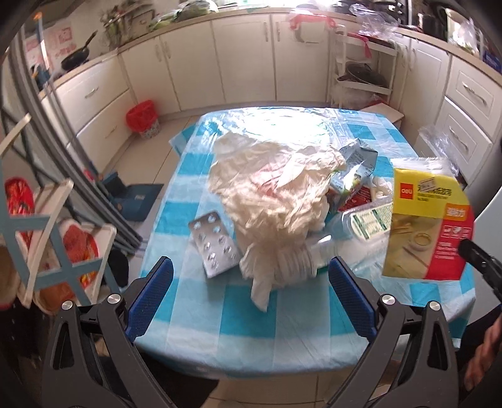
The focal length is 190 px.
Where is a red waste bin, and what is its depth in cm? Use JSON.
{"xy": [141, 119], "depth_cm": 114.2}
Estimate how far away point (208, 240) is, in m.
0.233
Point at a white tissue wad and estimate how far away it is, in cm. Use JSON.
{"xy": [270, 186], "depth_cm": 19.2}
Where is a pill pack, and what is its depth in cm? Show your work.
Position in the image: (220, 254)
Edge pixels: (198, 250), (229, 236)
Size in the image = √((229 − 198)² + (250 − 236)²) = 34 px
Physical size ≈ 4.3 cm
Depth = focal length × physical size ÷ size in the image = 190 × 4.3 ÷ 34 = 24.0 cm
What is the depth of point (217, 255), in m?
0.220
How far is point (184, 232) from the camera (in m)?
0.244
